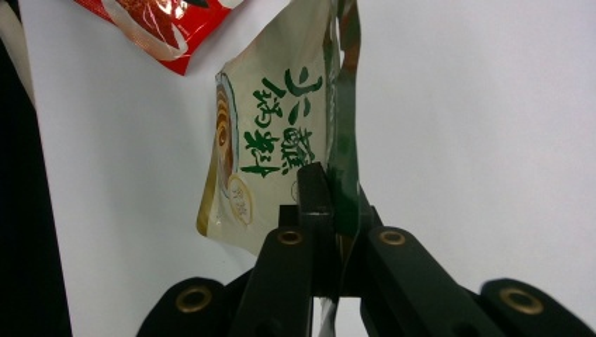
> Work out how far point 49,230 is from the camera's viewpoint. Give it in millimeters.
around 218 mm
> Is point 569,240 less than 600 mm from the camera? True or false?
true
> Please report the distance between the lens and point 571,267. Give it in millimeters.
around 234 mm
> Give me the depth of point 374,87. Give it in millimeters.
around 241 mm
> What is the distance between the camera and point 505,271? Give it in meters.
around 0.23 m
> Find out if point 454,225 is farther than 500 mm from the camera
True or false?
false
